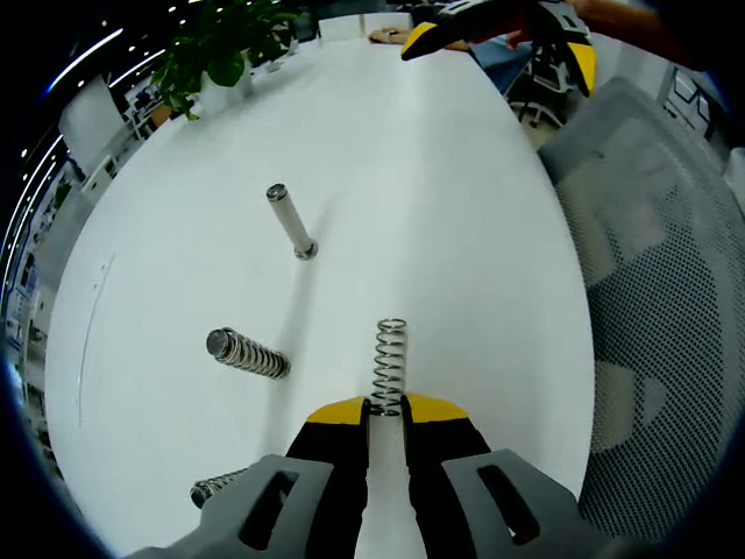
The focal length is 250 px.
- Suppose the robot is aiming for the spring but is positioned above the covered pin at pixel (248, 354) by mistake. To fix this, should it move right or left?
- Right.
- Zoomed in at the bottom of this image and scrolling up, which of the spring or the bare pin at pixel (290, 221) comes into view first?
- The spring.
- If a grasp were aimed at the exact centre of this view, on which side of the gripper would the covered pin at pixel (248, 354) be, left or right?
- Left.
